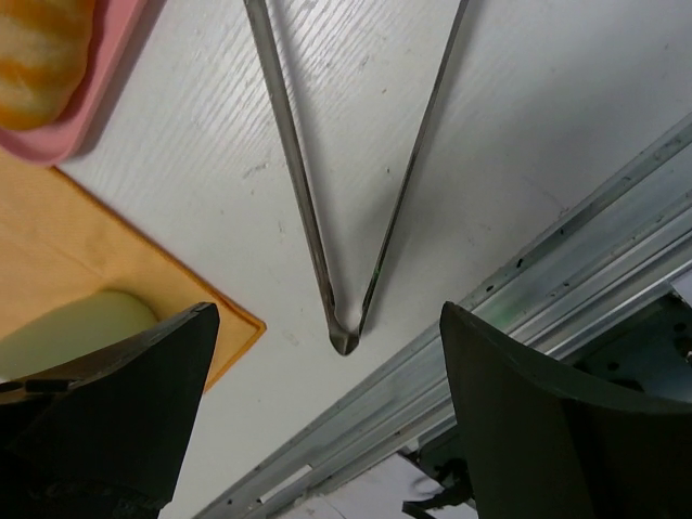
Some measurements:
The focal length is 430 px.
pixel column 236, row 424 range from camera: 33.7 centimeters
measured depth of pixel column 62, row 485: 7.0 centimeters
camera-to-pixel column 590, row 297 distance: 24.8 centimeters
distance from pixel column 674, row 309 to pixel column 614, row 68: 13.4 centimeters
